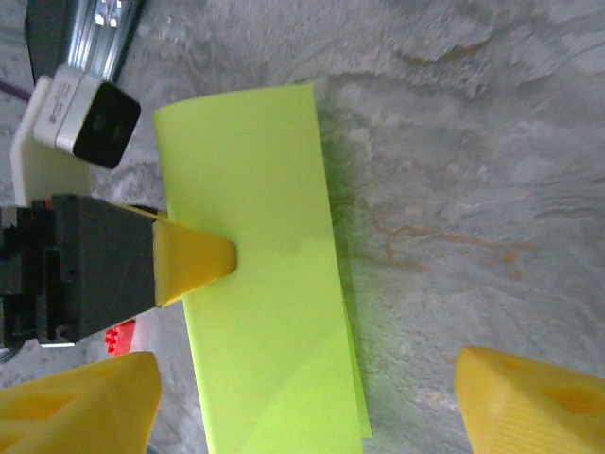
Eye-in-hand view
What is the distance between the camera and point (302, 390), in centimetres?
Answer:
17.5 cm
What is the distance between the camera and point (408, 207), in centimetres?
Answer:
16.4 cm
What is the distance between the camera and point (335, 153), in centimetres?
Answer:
19.4 cm
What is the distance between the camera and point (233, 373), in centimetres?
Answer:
17.4 cm
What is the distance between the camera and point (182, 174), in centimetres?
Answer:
17.3 cm
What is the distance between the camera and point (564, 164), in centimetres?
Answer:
12.0 cm
